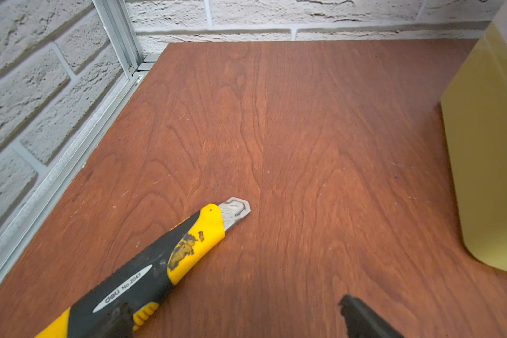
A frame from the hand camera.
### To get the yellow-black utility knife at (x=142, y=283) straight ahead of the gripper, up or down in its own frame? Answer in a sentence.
To aim directly at the yellow-black utility knife at (x=142, y=283), the end effector must shift, in its own frame, down.

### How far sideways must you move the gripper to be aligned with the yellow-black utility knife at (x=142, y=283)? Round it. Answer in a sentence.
The horizontal offset in the image from the tool tip to the yellow-black utility knife at (x=142, y=283) is 0.06 m to the left.

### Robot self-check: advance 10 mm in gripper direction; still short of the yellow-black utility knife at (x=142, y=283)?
Yes

